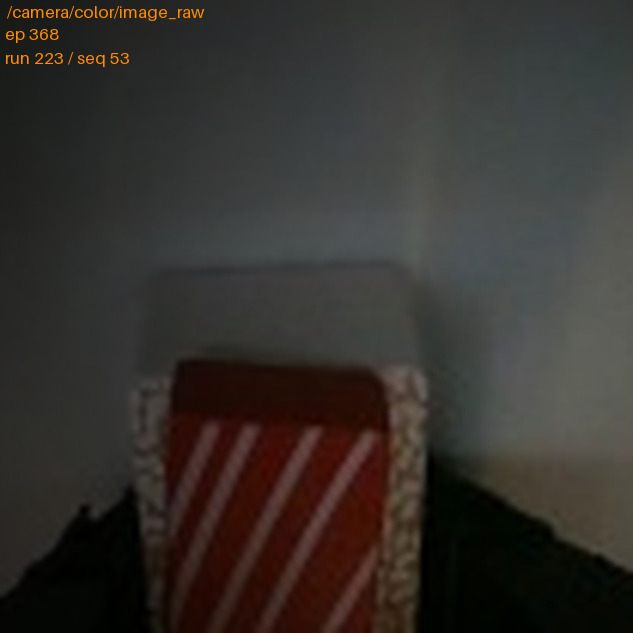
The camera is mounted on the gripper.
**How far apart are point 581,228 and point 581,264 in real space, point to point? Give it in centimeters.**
0.4 centimetres

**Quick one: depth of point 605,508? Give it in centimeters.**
15.6 centimetres

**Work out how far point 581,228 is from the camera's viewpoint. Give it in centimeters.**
13.9 centimetres

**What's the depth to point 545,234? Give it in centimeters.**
13.9 centimetres

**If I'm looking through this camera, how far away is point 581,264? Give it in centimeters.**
14.1 centimetres

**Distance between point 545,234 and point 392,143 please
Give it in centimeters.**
2.4 centimetres

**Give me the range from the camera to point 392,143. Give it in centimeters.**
13.4 centimetres

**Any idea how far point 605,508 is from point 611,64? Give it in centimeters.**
5.4 centimetres

